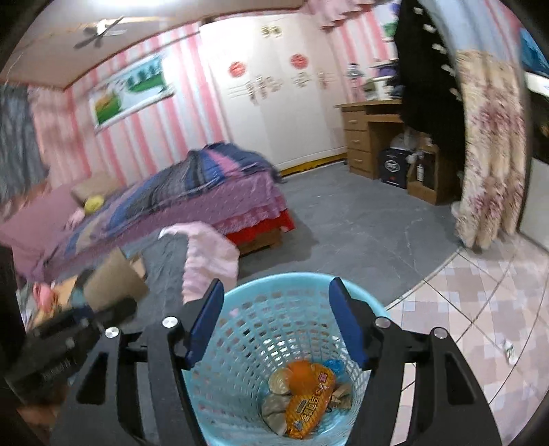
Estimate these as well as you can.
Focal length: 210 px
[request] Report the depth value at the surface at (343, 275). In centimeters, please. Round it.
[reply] 91
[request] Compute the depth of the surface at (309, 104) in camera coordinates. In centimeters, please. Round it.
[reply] 220
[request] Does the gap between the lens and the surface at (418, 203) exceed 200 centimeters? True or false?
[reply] False
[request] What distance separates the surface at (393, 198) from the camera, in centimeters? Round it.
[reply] 140
